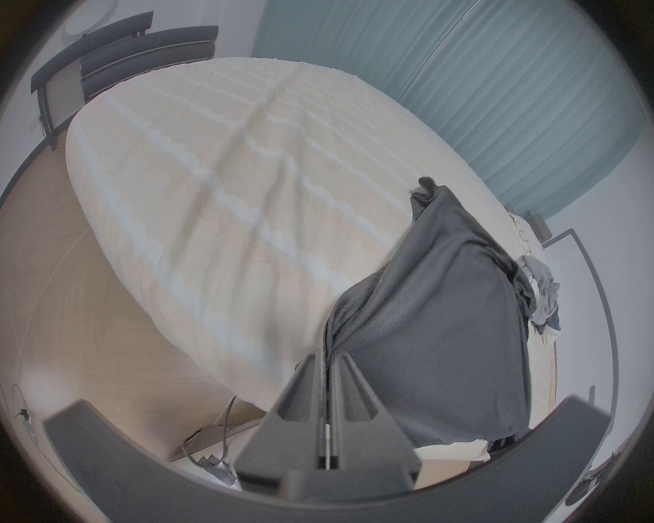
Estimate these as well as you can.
Pick the farther one: the spot at column 316, row 98 or the spot at column 389, row 179. The spot at column 316, row 98.
distance from camera to the spot at column 297, row 289? (Unit: centimeters) 12.5 cm.
Please tell me the depth of the spot at column 217, row 114 as seen from the camera. (Unit: centimeters) 15.9 cm.
Estimate the real-world distance between the spot at column 278, row 243 and the spot at column 266, row 213. (Unit: centimeters) 2.8 cm.
What's the depth to the spot at column 278, row 243? (Unit: centimeters) 13.3 cm.
Where along the depth axis is the spot at column 266, row 213, counting from the camera? (Unit: centimeters) 13.7 cm.
How far is the spot at column 436, row 230 from where the picture was taken? (Unit: centimeters) 21.4 cm.
